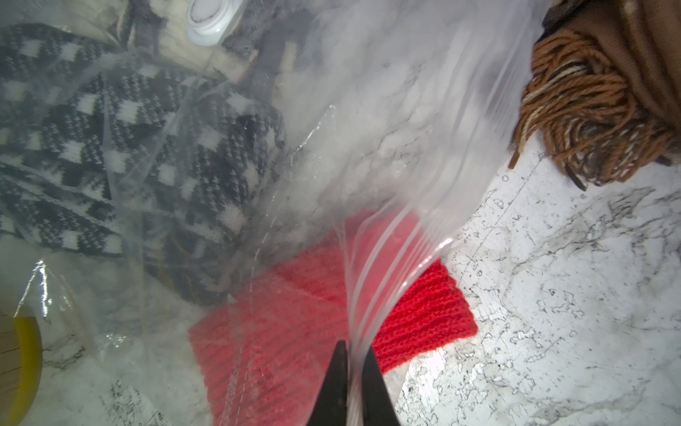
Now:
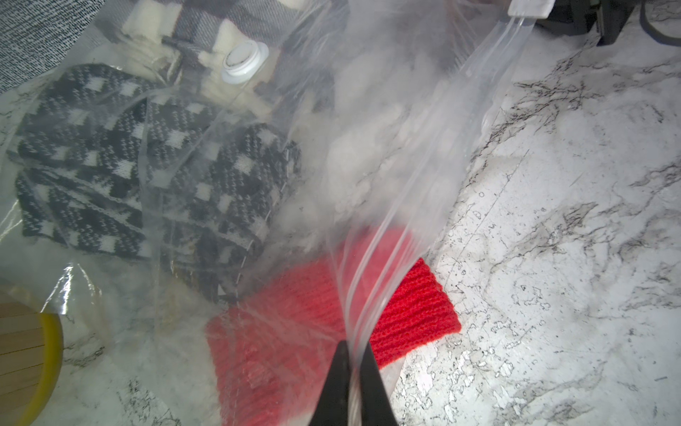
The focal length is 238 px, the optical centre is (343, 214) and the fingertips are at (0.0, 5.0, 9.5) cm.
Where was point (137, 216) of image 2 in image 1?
[97, 207]
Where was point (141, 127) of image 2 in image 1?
[88, 100]
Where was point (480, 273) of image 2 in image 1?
[499, 274]
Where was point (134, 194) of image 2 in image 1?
[89, 181]
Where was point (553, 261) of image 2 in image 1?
[591, 260]
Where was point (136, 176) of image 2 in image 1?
[87, 160]
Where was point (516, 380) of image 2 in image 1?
[537, 398]
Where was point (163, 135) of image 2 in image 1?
[113, 108]
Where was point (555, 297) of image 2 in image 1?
[591, 303]
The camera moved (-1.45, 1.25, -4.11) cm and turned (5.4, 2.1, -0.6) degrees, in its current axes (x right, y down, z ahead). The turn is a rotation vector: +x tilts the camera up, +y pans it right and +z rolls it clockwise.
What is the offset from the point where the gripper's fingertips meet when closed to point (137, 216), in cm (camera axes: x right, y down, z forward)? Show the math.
In image 1: (97, 207)
Lens distortion: small
With the camera's turn undone = (97, 207) rotated by (-5.4, -2.1, 0.6) degrees = (78, 227)
Disparity in x = 78 - 137 = -59 px
Pixels from centre = 78 - 343 = -265 px
Depth = (focal length * move right - pixels from centre * move ahead) / disparity = (238 * (-1.45) - (-265) * (-4.11)) / (-59) = (-345.1 - 1089.15) / (-59) = -1434.25 / (-59) = 24.3 cm
Right of the camera = (x - centre x) * depth / focal length = (137 - 343) * 24.3 / 238 = -21.0 cm
Down from the camera = (y - centre y) * depth / focal length = (216 - 214) * 24.3 / 238 = 0.2 cm
From the fingertips = (right, down, depth) - fingertips = (-21.0, 0.2, 24.3) - (0.0, 5.0, 9.5) = (-21.0, -4.8, 14.8) cm
Between the fingers? no
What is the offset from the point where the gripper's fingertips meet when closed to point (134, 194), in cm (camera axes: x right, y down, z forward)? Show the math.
In image 1: (89, 181)
Lens distortion: small
With the camera's turn undone = (89, 181) rotated by (-5.4, -2.1, 0.6) degrees = (72, 200)
Disparity in x = 72 - 134 = -62 px
Pixels from centre = 72 - 343 = -271 px
Depth = (focal length * move right - pixels from centre * move ahead) / disparity = (238 * (-1.45) - (-271) * (-4.11)) / (-62) = (-345.1 - 1113.81) / (-62) = -1458.91 / (-62) = 23.5 cm
Right of the camera: about -20.8 cm
Down from the camera: about -1.8 cm
From the fingertips = (right, down, depth) - fingertips = (-20.8, -1.8, 23.5) - (0.0, 5.0, 9.5) = (-20.8, -6.8, 14.0) cm
Between the fingers? no
